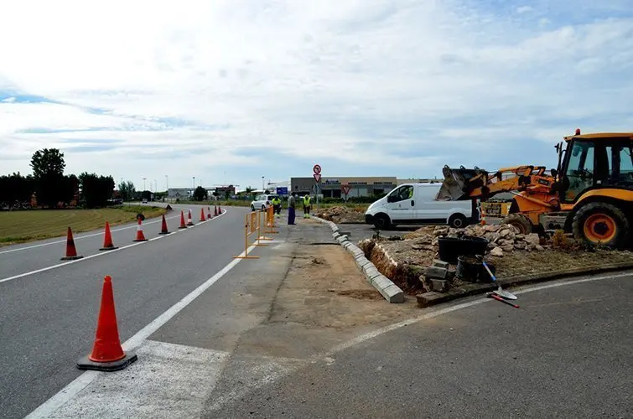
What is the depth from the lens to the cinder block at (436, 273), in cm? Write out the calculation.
Opposite edges: (425, 272), (447, 274)
Actual span parallel to the image plane: about 35.1 cm
Span in pixels = sqrt((447 - 425)^2 + (274 - 272)^2) = 22 px
Focal length: about 480 px
Depth = focal length * actual span / span in pixels = 480 * 35.1 / 22 = 765.8 cm
